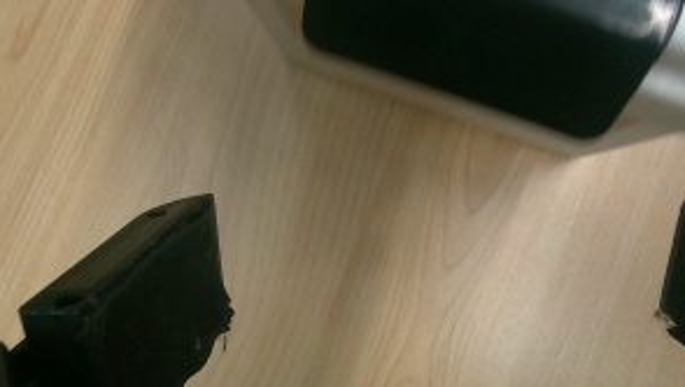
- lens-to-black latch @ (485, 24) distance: 10 centimeters.
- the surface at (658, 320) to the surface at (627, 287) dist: 2 centimeters.
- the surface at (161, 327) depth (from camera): 8 centimeters.
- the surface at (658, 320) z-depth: 22 centimeters.
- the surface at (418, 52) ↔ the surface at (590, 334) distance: 18 centimeters.
